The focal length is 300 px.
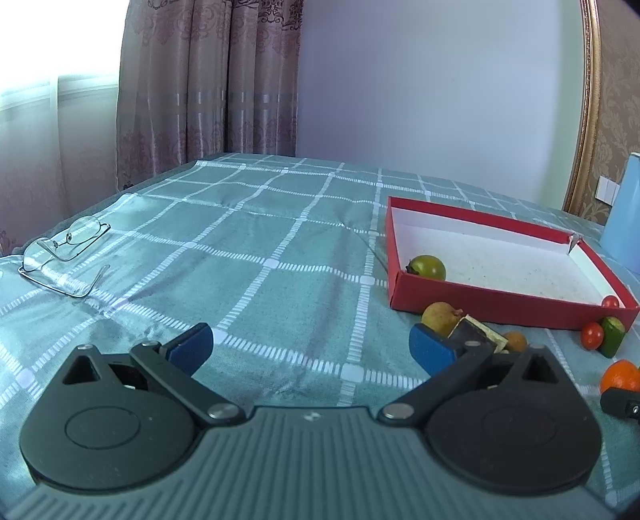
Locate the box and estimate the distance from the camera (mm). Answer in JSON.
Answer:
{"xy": [480, 298], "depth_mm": 198}

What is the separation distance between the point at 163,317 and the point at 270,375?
0.303 ft

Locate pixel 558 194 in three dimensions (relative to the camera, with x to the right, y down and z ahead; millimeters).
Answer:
(979, -236, 870)

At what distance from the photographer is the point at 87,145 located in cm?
65.0

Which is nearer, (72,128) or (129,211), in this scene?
(129,211)

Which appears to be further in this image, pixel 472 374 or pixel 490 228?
pixel 490 228

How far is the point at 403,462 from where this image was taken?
0.146 feet

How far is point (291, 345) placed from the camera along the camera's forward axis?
18.4 cm

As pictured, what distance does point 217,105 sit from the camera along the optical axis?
0.864 meters

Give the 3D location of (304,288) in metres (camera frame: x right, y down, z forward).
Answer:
(-0.006, 0.028, 0.241)

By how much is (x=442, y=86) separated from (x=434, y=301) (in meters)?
1.100

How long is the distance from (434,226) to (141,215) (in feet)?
1.264

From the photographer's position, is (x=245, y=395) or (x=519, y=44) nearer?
(x=245, y=395)

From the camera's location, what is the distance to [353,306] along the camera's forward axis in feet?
0.738

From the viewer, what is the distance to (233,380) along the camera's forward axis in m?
0.154

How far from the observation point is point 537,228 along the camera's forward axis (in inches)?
13.31

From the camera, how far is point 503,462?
3.7cm

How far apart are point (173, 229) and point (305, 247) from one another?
0.511 feet
